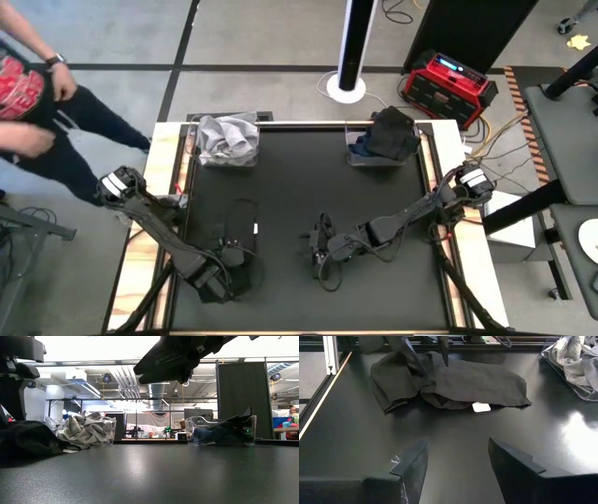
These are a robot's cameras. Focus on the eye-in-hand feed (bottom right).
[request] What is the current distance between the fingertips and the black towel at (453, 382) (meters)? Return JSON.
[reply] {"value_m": 0.20}
